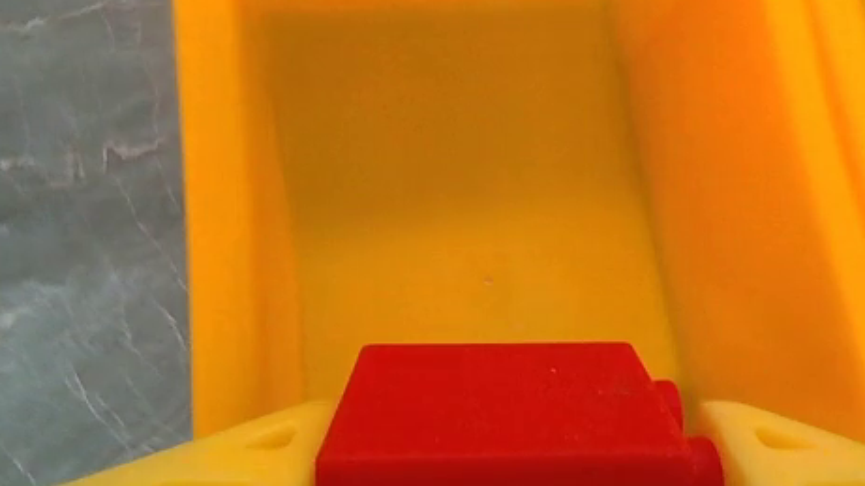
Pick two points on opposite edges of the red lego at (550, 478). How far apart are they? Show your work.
Real size ≈ 4.0 cm
Edge pixels: (316, 478), (721, 478)
Apparent size = 721 − 316 = 405 px
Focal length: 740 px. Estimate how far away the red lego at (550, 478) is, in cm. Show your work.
Distance = focal length × real size / apparent size = 740 × 4.0 / 405 = 7.3 cm
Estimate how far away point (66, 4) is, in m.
0.20
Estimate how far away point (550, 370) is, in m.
0.09
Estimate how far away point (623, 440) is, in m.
0.07
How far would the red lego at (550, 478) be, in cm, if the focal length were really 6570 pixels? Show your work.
Distance = focal length × real size / apparent size = 6570 × 4.0 / 405 = 64.9 cm
